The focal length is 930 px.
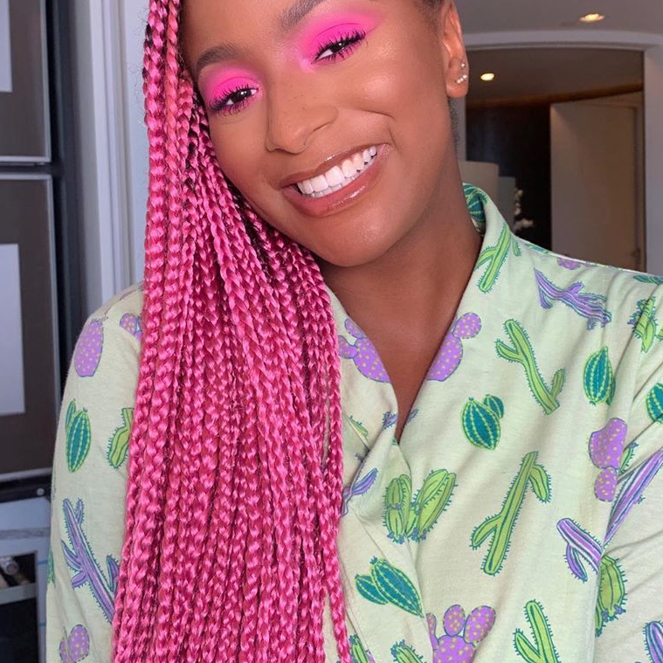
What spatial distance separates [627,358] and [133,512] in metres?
0.47

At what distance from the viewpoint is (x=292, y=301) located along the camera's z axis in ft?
3.06

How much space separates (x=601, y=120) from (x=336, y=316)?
25.6ft

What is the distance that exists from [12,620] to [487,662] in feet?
3.59

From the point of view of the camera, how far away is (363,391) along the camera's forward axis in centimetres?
91

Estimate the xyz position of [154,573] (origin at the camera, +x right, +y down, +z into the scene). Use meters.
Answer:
(-0.16, 0.22, 0.86)

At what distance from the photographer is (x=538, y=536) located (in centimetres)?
80

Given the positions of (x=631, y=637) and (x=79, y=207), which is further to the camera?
(x=79, y=207)

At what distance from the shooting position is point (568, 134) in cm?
810

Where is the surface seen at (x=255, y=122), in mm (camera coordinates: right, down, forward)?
(-66, -182, 806)

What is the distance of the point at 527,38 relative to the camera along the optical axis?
19.1 ft

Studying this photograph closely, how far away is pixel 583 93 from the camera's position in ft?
25.7

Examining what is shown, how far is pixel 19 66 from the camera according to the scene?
1.48m

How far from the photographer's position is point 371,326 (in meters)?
0.98

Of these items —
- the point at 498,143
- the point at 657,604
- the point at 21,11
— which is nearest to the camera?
the point at 657,604

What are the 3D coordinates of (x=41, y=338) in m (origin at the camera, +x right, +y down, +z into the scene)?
(-0.48, 0.01, 1.55)

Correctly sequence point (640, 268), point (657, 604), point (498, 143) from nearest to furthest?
point (657, 604)
point (640, 268)
point (498, 143)

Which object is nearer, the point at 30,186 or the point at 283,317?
the point at 283,317

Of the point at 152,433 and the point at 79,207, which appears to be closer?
the point at 152,433

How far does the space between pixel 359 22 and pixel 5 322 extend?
97 centimetres

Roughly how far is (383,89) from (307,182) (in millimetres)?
101

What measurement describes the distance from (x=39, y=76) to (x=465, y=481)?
1.03 metres

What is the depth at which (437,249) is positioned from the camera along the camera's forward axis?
951mm
